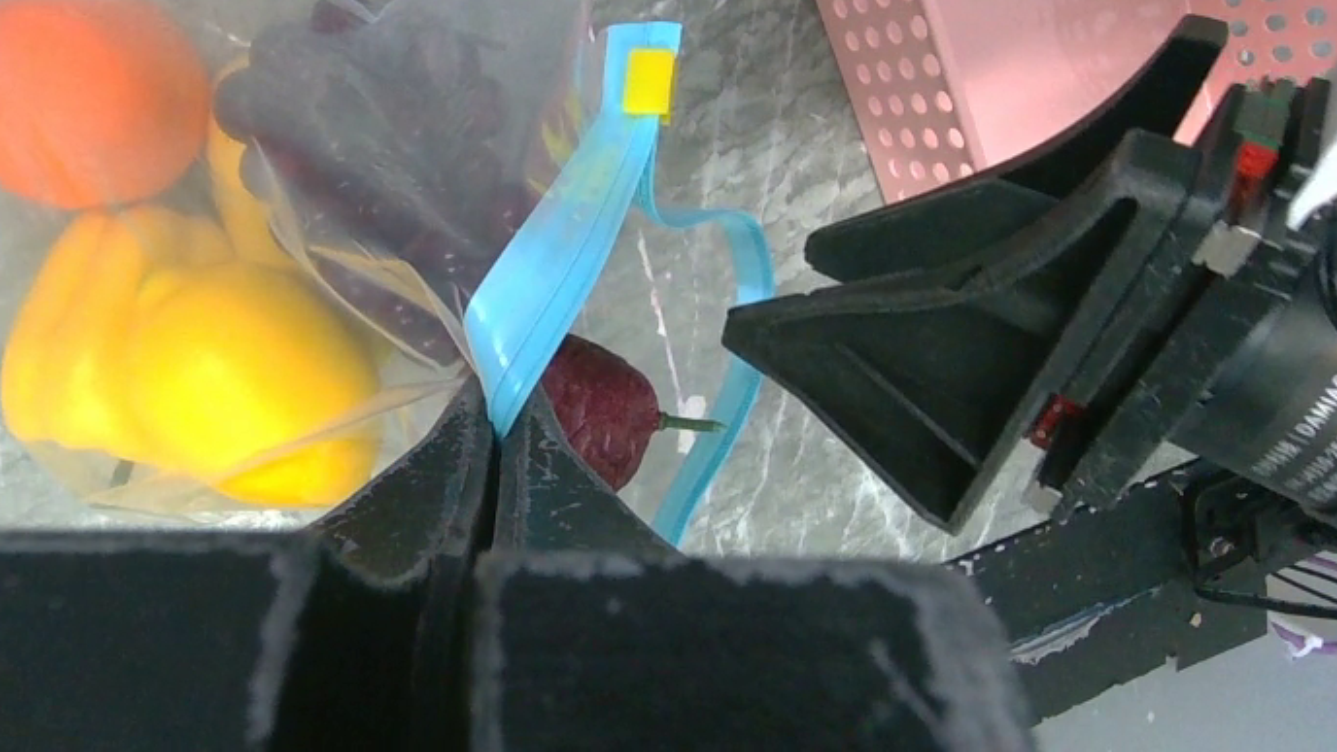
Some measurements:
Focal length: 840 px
If a hand at the photo's centre retreats from the yellow bell pepper at column 183, row 358, does it go right or left? Format: JSON Answer: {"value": "right"}
To protect a centred gripper from the bag at column 257, row 144, on which side should a bumper pad go, left or right? Format: JSON Answer: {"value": "left"}
